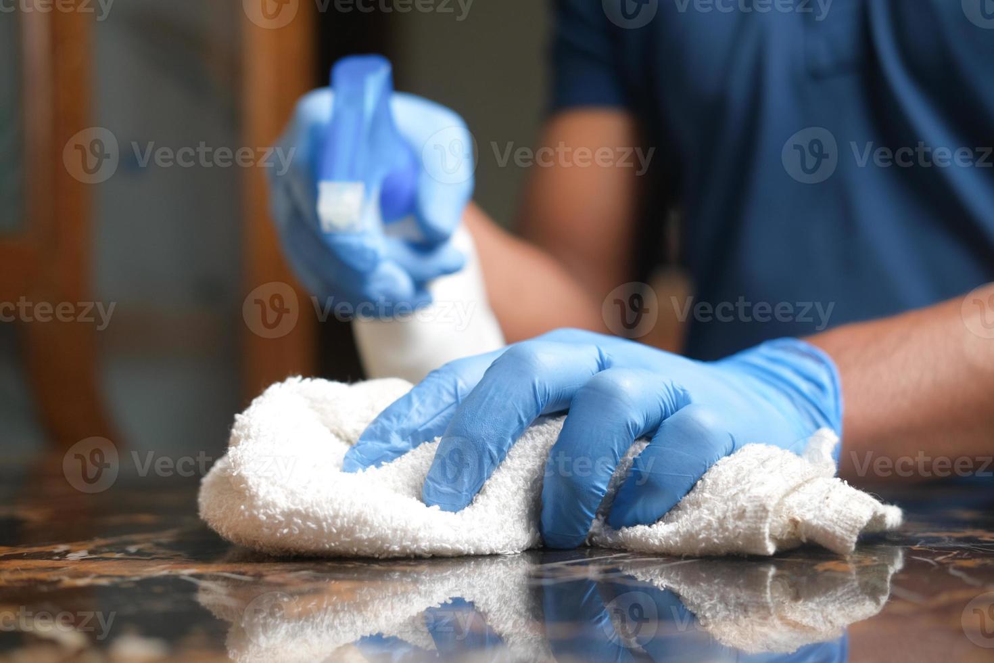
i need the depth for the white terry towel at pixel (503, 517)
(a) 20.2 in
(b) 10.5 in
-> a
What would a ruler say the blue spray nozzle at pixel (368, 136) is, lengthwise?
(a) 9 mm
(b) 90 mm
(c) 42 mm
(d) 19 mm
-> b
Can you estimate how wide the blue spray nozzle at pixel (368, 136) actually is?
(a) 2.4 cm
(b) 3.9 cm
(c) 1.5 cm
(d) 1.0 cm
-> b
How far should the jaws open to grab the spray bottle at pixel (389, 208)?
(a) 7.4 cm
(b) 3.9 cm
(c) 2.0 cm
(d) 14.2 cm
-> a
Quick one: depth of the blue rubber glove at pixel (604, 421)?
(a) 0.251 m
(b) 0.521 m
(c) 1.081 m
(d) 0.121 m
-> b
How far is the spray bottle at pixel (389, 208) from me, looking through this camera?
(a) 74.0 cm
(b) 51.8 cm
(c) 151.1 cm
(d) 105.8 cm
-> a
